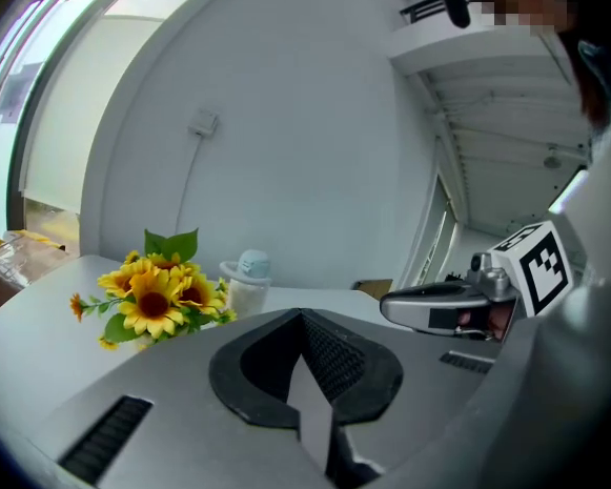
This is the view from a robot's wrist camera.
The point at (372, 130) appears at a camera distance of 29.5in.
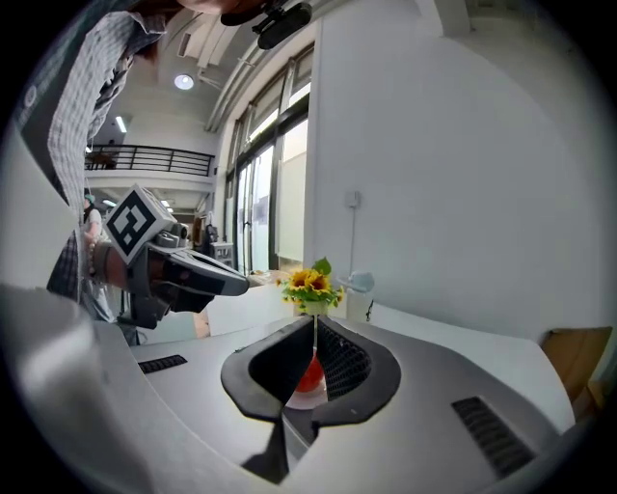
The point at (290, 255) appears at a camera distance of 67.8in.
